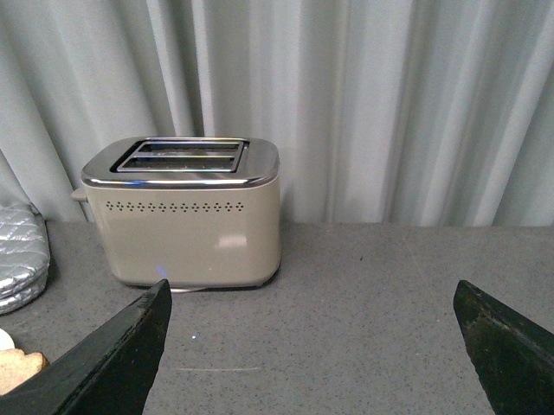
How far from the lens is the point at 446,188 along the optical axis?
62.6 cm

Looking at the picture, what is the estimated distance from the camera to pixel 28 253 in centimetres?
51.1

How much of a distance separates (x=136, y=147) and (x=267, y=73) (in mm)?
242

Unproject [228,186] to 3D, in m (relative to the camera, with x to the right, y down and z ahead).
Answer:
(-0.057, -0.030, 0.403)

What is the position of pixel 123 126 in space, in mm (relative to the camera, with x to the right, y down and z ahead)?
(-254, -140, 564)

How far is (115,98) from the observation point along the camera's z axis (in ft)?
1.770

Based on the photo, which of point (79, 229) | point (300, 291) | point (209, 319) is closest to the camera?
point (209, 319)

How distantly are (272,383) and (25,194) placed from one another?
22.71 inches

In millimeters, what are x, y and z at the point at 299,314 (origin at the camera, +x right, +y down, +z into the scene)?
(30, 138, 463)

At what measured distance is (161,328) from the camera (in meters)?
0.091

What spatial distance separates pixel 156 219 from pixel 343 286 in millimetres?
279

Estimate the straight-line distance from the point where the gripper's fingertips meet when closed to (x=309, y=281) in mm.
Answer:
428

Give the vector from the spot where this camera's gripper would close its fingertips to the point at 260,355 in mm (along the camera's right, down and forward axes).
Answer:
(-29, 148, 307)

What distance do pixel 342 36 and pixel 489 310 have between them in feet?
1.775

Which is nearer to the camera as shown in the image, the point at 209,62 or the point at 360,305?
the point at 360,305

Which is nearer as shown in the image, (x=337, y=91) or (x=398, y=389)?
(x=398, y=389)

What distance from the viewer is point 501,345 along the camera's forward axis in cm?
8.1

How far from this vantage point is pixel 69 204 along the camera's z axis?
653 millimetres

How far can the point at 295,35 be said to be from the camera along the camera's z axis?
50.2 cm

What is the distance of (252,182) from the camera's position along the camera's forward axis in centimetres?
40.8

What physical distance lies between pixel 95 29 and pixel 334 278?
0.502 meters

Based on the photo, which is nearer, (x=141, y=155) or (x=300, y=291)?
(x=141, y=155)

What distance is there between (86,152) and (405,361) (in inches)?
24.36

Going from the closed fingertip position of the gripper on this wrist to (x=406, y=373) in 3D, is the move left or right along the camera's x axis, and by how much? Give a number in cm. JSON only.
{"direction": "right", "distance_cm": 13.7}

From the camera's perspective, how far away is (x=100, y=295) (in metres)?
0.495

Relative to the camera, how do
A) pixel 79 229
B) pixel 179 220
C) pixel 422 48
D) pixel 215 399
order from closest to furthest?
1. pixel 215 399
2. pixel 179 220
3. pixel 422 48
4. pixel 79 229

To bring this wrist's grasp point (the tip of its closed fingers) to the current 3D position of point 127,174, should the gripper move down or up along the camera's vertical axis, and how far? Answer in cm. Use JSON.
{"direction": "up", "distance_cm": 6.8}
